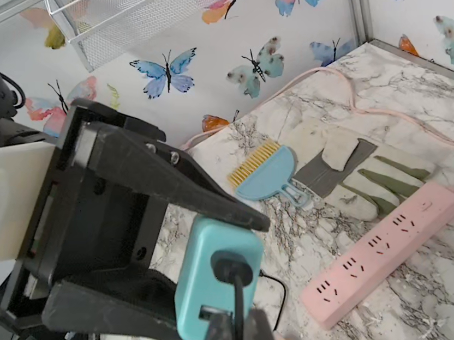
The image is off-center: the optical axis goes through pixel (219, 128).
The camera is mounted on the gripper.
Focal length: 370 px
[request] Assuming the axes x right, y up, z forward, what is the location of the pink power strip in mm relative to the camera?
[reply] 163, -155, 435
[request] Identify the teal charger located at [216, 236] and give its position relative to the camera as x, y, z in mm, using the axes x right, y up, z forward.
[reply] -4, -36, 129
